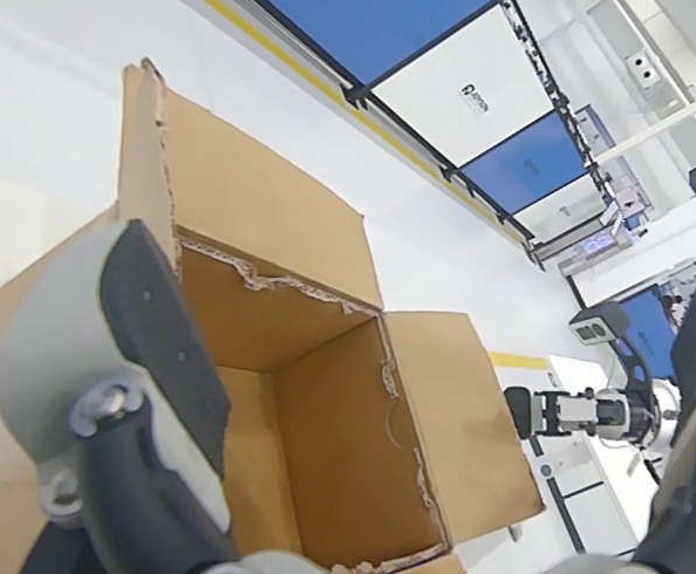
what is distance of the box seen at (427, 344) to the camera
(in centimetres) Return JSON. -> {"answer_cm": 60.2}
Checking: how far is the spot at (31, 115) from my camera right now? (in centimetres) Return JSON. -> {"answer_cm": 137.6}
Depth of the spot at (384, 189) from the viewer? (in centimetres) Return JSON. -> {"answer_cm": 309.6}
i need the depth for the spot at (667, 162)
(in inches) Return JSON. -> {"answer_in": 246.2}
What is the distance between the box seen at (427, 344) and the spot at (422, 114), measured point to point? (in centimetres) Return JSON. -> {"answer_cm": 317.5}
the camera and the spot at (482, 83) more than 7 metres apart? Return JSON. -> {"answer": false}
